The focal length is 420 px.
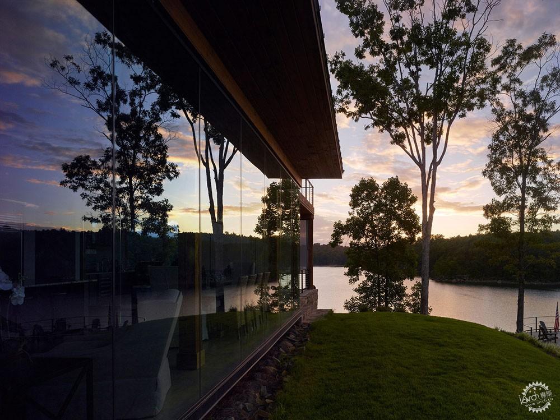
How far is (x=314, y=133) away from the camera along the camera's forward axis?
25.5 ft

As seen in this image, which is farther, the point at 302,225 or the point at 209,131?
the point at 302,225

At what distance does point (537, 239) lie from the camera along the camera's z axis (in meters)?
19.4

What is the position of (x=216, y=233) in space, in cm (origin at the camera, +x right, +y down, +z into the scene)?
(-61, 23, 398)

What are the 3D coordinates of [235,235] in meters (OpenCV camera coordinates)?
(-0.50, 0.29, 4.66)

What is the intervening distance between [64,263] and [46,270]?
13cm

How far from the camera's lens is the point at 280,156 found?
8812 millimetres

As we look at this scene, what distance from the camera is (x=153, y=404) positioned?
2.62 meters

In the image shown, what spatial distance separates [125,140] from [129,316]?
1.00 meters

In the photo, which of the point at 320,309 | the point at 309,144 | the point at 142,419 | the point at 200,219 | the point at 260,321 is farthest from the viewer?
the point at 320,309

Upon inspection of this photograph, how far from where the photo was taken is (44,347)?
1710 mm

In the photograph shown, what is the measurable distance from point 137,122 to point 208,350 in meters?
2.11

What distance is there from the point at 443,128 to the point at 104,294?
15.3 meters

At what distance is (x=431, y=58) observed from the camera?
14.5 metres

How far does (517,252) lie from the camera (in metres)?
20.9

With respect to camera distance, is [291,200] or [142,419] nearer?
[142,419]

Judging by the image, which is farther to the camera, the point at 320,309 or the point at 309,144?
the point at 320,309

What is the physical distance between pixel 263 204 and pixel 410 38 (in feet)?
36.4

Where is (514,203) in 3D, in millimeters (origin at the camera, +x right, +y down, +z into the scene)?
(11340, -299, 20102)

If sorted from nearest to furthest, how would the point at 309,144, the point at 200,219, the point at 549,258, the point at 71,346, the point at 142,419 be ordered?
the point at 71,346 → the point at 142,419 → the point at 200,219 → the point at 309,144 → the point at 549,258

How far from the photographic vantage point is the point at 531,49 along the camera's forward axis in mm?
18117

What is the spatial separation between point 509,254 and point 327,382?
19.3m

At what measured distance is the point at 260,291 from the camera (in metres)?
5.91
